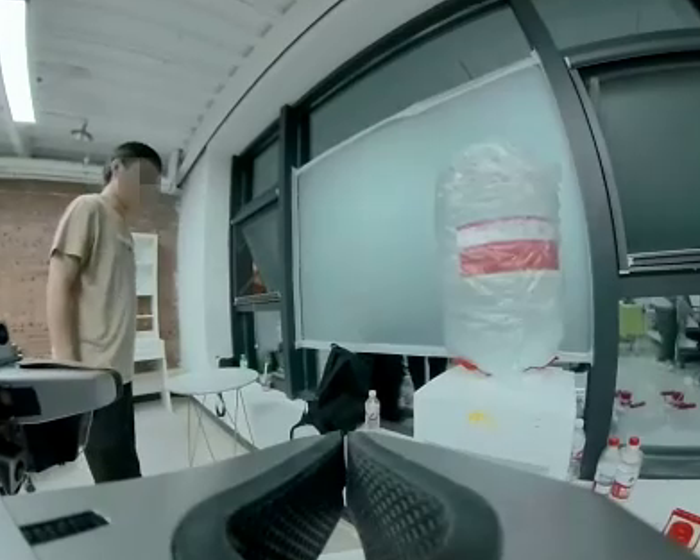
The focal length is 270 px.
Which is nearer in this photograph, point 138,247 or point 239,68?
point 239,68

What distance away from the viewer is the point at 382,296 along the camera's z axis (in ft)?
5.064

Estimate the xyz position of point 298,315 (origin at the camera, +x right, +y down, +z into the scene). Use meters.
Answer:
(-0.398, 0.274, 2.023)

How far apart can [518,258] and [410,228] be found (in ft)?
3.250

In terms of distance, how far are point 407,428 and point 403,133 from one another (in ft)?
5.461

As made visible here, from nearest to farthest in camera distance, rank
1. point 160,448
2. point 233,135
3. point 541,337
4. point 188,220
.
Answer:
point 541,337 < point 160,448 < point 233,135 < point 188,220

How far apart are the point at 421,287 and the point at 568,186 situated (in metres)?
0.816

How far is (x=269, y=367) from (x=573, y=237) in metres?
2.395

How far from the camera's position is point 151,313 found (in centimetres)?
290.3

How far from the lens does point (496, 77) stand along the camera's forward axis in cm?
109.4

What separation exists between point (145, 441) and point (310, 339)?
1.751 metres

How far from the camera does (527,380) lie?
1.582 ft

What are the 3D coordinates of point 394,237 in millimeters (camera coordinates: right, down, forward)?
(252, -243, 1499)

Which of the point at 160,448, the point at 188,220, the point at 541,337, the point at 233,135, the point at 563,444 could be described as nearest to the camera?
the point at 563,444

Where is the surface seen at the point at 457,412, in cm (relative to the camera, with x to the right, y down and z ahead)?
(21.9, 26.6, 48.6)

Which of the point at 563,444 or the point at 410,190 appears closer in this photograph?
the point at 563,444

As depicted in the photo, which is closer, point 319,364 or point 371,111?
point 371,111

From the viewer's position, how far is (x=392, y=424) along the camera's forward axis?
134.9 centimetres

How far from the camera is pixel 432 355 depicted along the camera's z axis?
1314 millimetres

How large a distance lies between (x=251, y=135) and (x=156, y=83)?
3.553 feet

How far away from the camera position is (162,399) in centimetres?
277.7

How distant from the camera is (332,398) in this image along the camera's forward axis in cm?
142.5

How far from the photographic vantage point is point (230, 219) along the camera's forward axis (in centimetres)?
286.8
